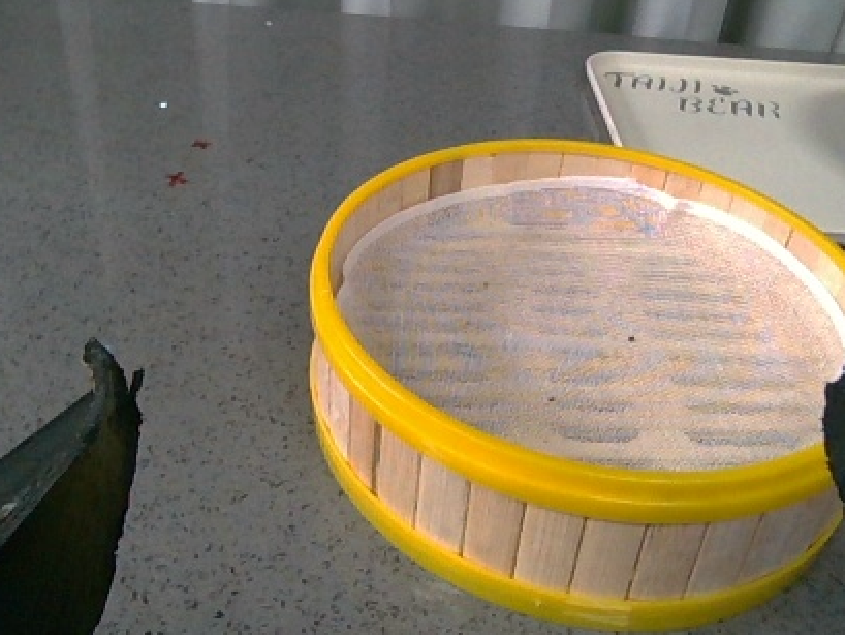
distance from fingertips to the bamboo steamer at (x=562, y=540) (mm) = 166
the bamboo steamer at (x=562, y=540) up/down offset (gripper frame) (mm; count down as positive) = 134
